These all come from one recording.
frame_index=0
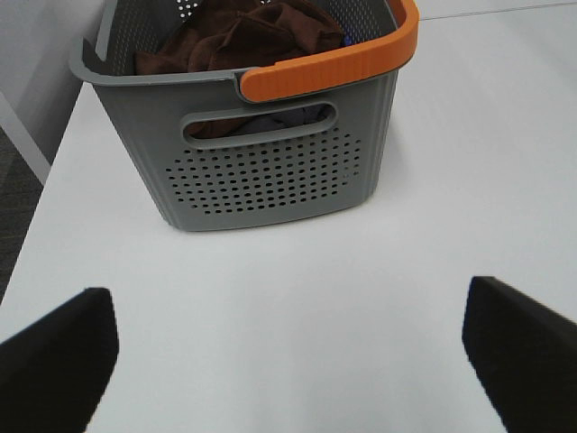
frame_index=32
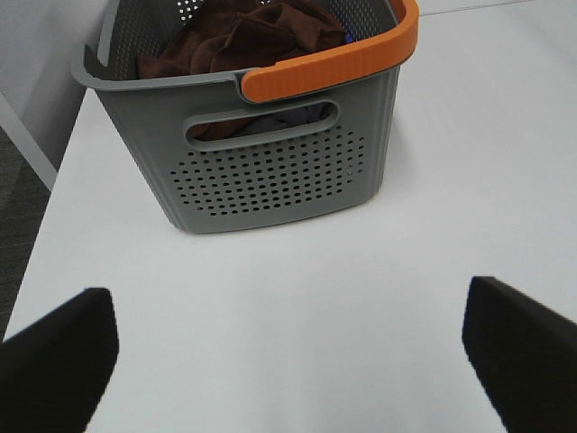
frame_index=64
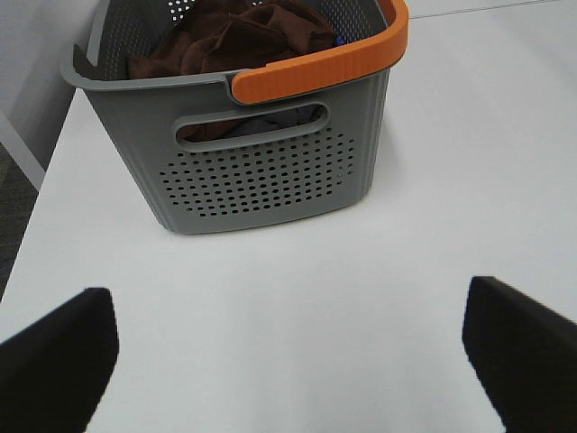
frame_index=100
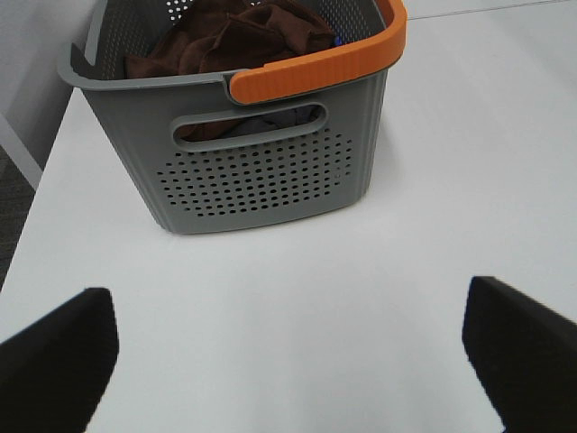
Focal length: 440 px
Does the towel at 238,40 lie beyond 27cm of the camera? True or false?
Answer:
True
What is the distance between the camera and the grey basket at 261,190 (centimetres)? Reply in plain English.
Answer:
The depth at the grey basket at 261,190 is 40cm.
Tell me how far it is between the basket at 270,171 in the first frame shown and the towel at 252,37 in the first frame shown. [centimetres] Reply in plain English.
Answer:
Straight-line distance, the basket at 270,171 in the first frame shown to the towel at 252,37 in the first frame shown: 18cm.
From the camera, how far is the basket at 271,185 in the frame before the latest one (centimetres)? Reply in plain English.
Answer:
The distance from the camera to the basket at 271,185 in the frame before the latest one is 40cm.
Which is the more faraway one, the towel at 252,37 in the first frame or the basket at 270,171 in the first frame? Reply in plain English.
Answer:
Between the towel at 252,37 in the first frame and the basket at 270,171 in the first frame, the greater distance from the camera belongs to the towel.
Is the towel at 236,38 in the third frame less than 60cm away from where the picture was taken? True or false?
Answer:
True
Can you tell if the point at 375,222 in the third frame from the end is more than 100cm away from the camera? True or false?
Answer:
False
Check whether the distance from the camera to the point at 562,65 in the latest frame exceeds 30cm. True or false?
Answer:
True
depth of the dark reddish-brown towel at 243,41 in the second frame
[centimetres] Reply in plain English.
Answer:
From the lens, the dark reddish-brown towel at 243,41 in the second frame is about 48cm away.
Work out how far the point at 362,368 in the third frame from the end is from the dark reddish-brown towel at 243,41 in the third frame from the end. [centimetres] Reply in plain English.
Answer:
Measured in 3D, the distance from the point at 362,368 in the third frame from the end to the dark reddish-brown towel at 243,41 in the third frame from the end is 34cm.
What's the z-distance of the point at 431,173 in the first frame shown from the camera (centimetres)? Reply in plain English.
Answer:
From where the picture was taken, the point at 431,173 in the first frame shown is about 48cm away.
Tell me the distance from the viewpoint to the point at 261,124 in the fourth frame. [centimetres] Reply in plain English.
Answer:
The camera sees the point at 261,124 in the fourth frame at a depth of 37cm.
